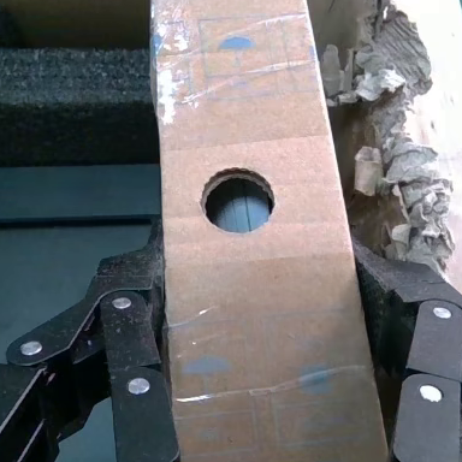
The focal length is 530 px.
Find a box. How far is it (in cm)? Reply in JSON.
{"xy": [276, 408], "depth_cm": 12.3}
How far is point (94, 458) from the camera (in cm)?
35.8
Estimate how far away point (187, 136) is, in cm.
14.6
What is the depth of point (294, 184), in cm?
14.2
